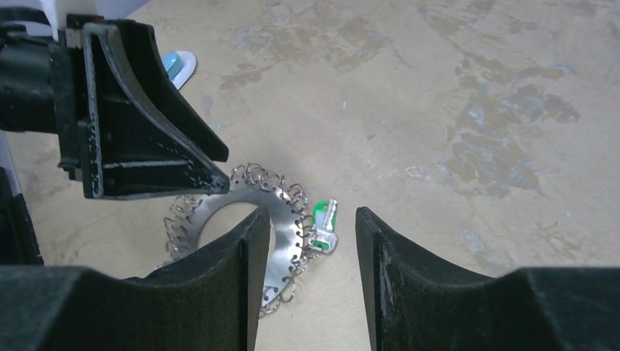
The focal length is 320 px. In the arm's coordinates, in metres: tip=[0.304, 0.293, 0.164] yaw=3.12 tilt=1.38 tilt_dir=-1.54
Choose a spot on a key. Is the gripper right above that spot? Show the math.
Key: at (324, 240)
Going straight down, the gripper lands at: (352, 275)
Offset right in the image ≈ -0.026 m
Offset up in the image ≈ 0.031 m
Image right, in the arm's axes = (cos(yaw), sin(yaw)) = (cos(3.12), sin(3.12)) = (-1.000, 0.022)
Image up, in the arm's axes = (-sin(yaw), cos(yaw)) = (-0.022, -1.000)
Move = offset right × image right + offset up × image up = -0.026 × (-1.000, 0.022) + 0.031 × (-0.022, -1.000) = (0.025, -0.032) m
Target = tip + move = (0.304, 0.293) + (0.025, -0.032) = (0.329, 0.261) m
Distance to move = √(0.025² + (-0.032)²) = 0.041 m
Lined up (within 0.02 m)? 0.041 ≥ 0.02, so no
